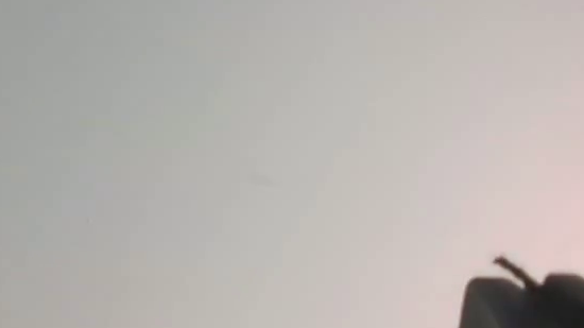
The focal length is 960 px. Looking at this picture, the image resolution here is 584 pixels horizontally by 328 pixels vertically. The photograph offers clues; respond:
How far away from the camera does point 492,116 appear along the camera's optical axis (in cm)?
90.6

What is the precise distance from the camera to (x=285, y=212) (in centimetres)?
85.8

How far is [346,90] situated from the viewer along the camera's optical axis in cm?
84.7

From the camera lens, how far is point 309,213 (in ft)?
2.847

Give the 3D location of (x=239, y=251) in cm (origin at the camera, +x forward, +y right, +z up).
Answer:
(85.1, -4.6, -7.7)

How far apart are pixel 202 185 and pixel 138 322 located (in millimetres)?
134

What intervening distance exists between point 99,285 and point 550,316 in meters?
0.736

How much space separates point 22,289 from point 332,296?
0.927ft

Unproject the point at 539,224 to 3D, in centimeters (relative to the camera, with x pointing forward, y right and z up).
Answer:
(96.1, 23.1, -5.6)

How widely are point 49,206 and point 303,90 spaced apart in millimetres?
238

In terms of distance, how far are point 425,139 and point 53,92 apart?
33.9 centimetres

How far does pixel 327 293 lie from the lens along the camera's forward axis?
2.943 feet

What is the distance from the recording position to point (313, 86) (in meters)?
0.835

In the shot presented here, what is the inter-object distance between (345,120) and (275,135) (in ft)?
0.214

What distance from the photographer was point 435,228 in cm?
92.1

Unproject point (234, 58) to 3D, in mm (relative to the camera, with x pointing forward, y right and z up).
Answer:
(801, -48, 88)

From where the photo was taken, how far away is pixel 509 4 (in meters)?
0.875

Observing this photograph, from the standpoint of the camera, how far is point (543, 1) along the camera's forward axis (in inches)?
34.88

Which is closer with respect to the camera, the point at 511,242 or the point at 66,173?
the point at 66,173
